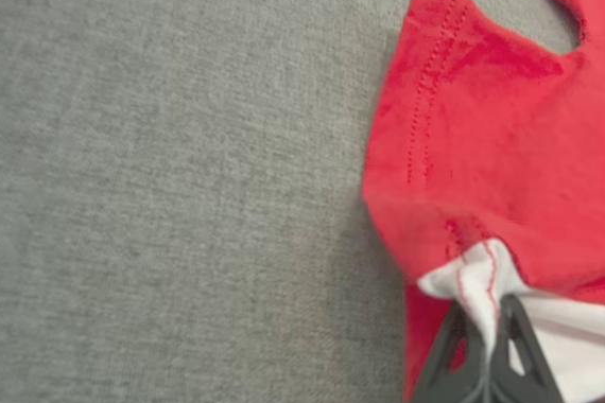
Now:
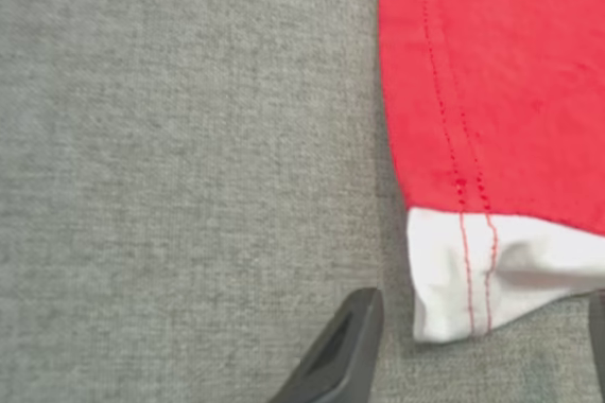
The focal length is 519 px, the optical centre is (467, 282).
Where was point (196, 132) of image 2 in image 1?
[175, 262]
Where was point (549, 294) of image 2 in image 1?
moved
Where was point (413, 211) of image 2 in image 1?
moved
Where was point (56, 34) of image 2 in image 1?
[43, 146]
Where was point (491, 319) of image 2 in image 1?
moved
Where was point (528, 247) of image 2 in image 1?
moved
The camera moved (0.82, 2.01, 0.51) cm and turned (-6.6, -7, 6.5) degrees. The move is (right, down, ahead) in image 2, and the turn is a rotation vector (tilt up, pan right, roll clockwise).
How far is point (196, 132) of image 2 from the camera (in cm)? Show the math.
Same point in image 1: (175, 262)
Lens distortion: small
With the camera's turn undone = (175, 262) rotated by (6.6, 7, -6.5) degrees = (248, 233)
Parallax in y = 233 - 132 = 101 px
Pixels from centre = 233 - 282 = -49 px
Depth = (focal length · move down - pixels from centre · move ahead) / parallax = (519 · 2.01 - (-49) · 0.51) / 101 = (1043.19 - (-24.99)) / 101 = 1068.18 / 101 = 10.6 cm
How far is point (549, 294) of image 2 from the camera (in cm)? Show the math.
Same point in image 1: it moved, so can't triangulate
Depth by eye ≈ 11.2 cm
